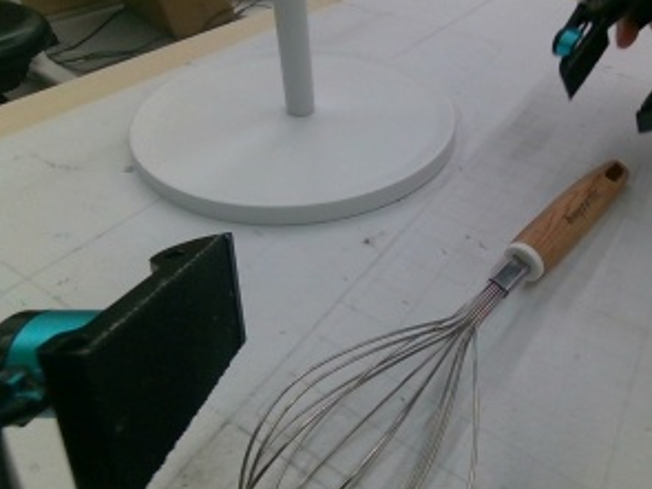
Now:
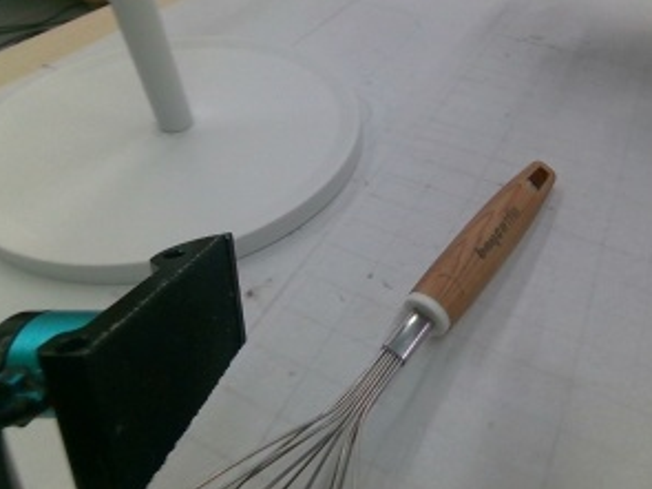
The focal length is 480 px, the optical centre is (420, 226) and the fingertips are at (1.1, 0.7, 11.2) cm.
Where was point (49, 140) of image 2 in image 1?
[200, 115]
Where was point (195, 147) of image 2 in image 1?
[318, 128]
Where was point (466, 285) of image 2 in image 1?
[557, 243]
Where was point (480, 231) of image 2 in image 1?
[568, 203]
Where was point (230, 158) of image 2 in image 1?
[347, 139]
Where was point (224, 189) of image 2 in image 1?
[342, 161]
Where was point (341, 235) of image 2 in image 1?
[441, 205]
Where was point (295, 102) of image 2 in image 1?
[398, 101]
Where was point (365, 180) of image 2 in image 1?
[459, 166]
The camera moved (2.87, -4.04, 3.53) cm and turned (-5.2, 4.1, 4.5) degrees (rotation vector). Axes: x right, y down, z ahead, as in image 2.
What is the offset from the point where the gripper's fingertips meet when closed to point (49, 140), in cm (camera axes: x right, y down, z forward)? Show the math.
Same point in image 1: (200, 115)
Lens distortion: small
Corrected for the turn = (200, 115) rotated by (5.2, -4.1, -4.5) degrees = (140, 83)
Parallax in x = 140 - 49 = 91 px
Pixels from centre = 140 - 420 = -280 px
Depth = (focal length * move right - pixels from centre * move ahead) / parallax = (480 * 2.87 - (-280) * 3.53) / 91 = (1377.6 - (-988.4)) / 91 = 2366 / 91 = 26.0 cm
Right of the camera: about -20.3 cm
Down from the camera: about -4.7 cm
From the fingertips = (right, down, depth) - fingertips = (-20.3, -4.7, 26.0) - (1.1, 0.7, 11.2) = (-21.4, -5.4, 14.8) cm
Is that point where the fingertips would close? no
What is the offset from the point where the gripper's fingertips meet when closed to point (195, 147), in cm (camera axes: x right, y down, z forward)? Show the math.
Same point in image 1: (318, 128)
Lens distortion: small
Corrected for the turn = (318, 128) rotated by (5.2, -4.1, -4.5) degrees = (269, 89)
Parallax in x = 269 - 195 = 74 px
Pixels from centre = 269 - 420 = -151 px
Depth = (focal length * move right - pixels from centre * move ahead) / parallax = (480 * 2.87 - (-151) * 3.53) / 74 = (1377.6 - (-533.03)) / 74 = 1910.63 / 74 = 25.8 cm
Right of the camera = (x - centre x) * depth / focal length = (195 - 420) * 25.8 / 480 = -12.1 cm
Down from the camera = (y - centre y) * depth / focal length = (147 - 226) * 25.8 / 480 = -4.2 cm
From the fingertips = (right, down, depth) - fingertips = (-12.1, -4.2, 25.8) - (1.1, 0.7, 11.2) = (-13.2, -4.9, 14.6) cm
Is that point where the fingertips would close? no
